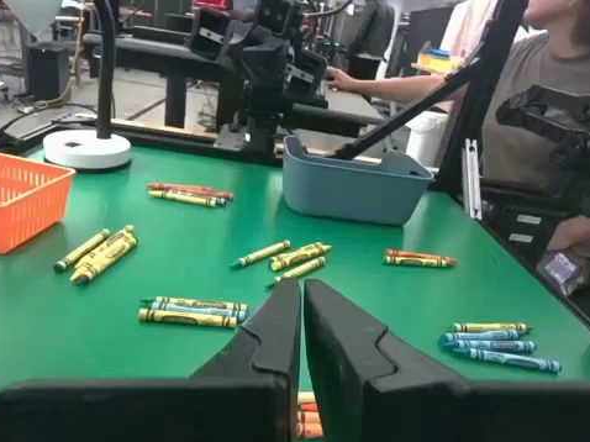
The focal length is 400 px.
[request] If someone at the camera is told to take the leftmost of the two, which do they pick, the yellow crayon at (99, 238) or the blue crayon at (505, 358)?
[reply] the yellow crayon
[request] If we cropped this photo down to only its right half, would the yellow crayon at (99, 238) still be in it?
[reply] no
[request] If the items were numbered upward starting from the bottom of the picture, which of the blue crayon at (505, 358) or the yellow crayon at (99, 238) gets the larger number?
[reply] the yellow crayon
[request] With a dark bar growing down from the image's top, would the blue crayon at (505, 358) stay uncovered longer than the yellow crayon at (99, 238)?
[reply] yes
